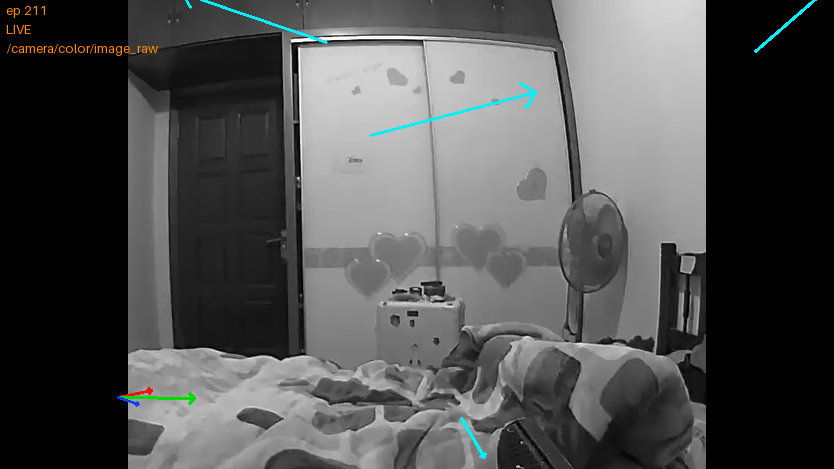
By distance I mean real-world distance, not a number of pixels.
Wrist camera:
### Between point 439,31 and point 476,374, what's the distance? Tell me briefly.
About 189 cm apart.

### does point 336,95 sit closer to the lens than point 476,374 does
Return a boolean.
false

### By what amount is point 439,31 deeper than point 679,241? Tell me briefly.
Roughly 78 cm.

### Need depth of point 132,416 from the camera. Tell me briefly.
I'd estimate 67 cm.

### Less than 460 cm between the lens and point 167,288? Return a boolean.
true

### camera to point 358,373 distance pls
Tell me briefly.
123 cm.

